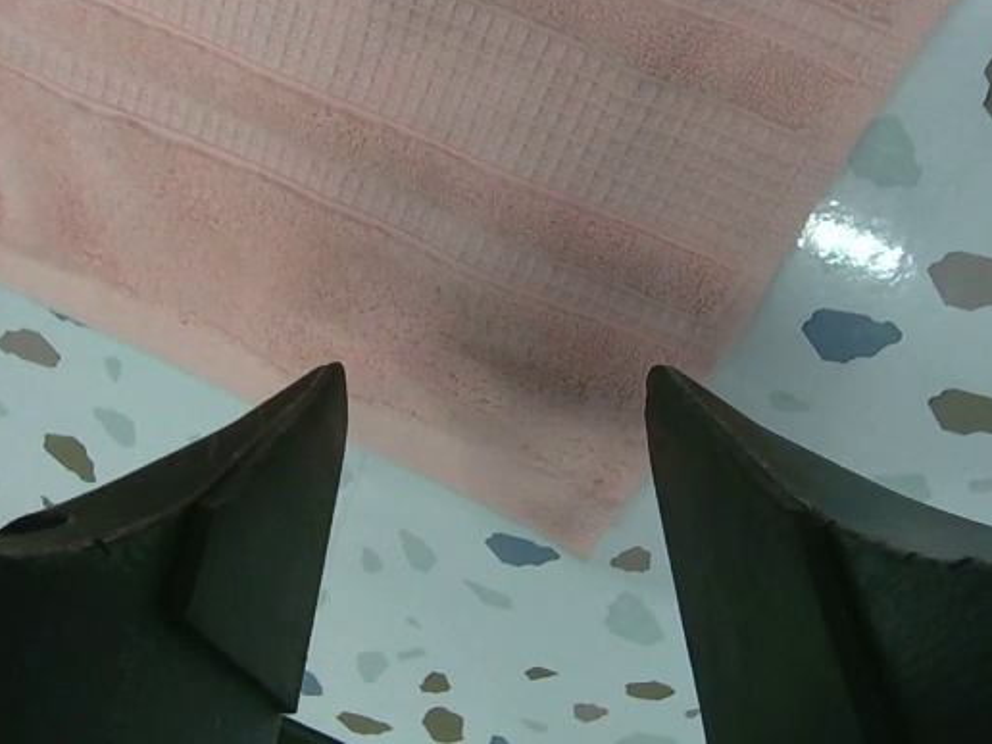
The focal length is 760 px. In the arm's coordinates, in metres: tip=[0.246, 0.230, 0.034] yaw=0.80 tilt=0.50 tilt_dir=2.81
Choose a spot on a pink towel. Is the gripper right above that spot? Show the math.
Pink towel: at (468, 110)
Going straight down, the gripper lands at: (521, 328)
Gap right in the image ≈ -0.011 m
Gap up in the image ≈ 0.049 m
Image right, in the arm's axes = (cos(yaw), sin(yaw)) = (cos(0.80), sin(0.80)) = (0.697, 0.717)
Image up, in the arm's axes = (-sin(yaw), cos(yaw)) = (-0.717, 0.697)
Move = gap right × image right + gap up × image up = -0.011 × (0.697, 0.717) + 0.049 × (-0.717, 0.697) = (-0.043, 0.026) m
Goal = tip + move = (0.246, 0.230) + (-0.043, 0.026) = (0.203, 0.256) m
Length of the move = √((-0.043)² + 0.026²) = 0.050 m
Lined up (within 0.02 m)? 0.050 ≥ 0.02, so no
